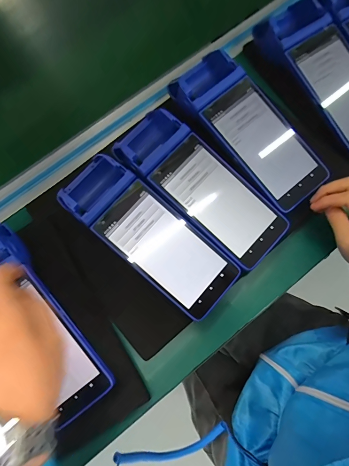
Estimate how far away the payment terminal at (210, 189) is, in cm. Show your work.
Edge pixels: (136, 126), (273, 248)
Physical size ≈ 22.0 cm
Apparent size = √((273 − 136)² + (248 − 126)²) = 183 px
Focal length ≈ 310 px
Depth = focal length × physical size ÷ apparent size = 310 × 22.0 ÷ 183 = 37.3 cm
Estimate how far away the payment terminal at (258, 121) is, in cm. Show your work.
Edge pixels: (191, 68), (310, 195)
Physical size ≈ 21.8 cm
Apparent size = √((310 − 191)² + (195 − 68)²) = 174 px
Depth = focal length × physical size ÷ apparent size = 310 × 21.8 ÷ 174 = 38.8 cm
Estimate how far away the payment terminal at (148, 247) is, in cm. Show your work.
Edge pixels: (79, 173), (221, 297)
Physical size ≈ 21.4 cm
Apparent size = √((221 − 79)² + (297 − 173)²) = 189 px
Depth = focal length × physical size ÷ apparent size = 310 × 21.4 ÷ 189 = 35.1 cm
